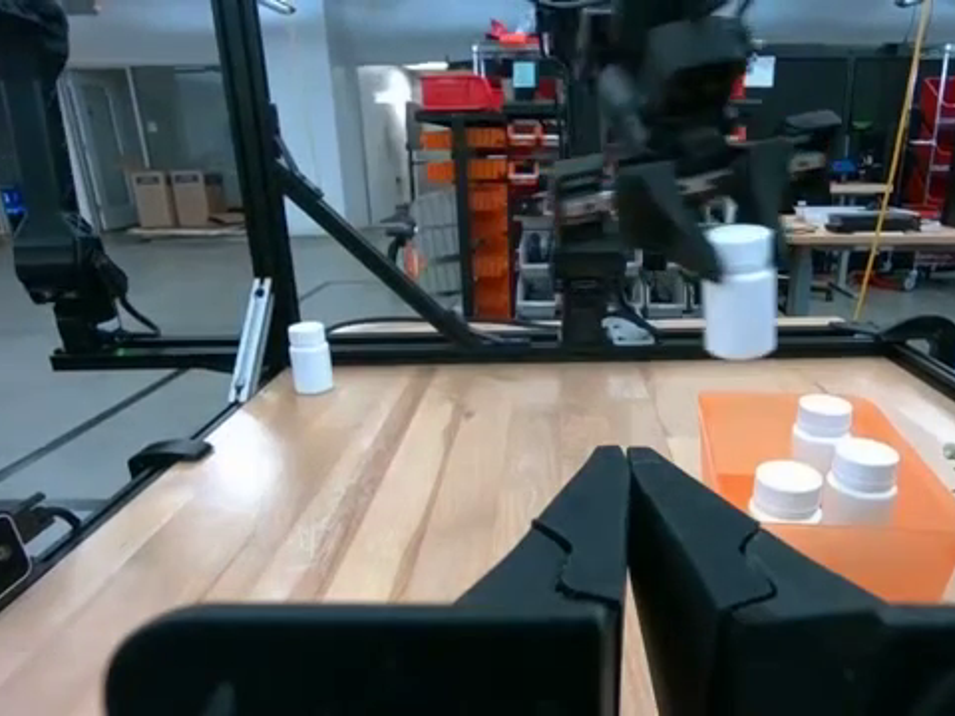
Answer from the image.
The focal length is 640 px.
**Is the cap @ 786,480 small enough across to fit a 24 millimeters opening?**
no

**Work out which of the bottle @ 309,347 and the cap @ 786,480 is closer to the camera.**
the cap

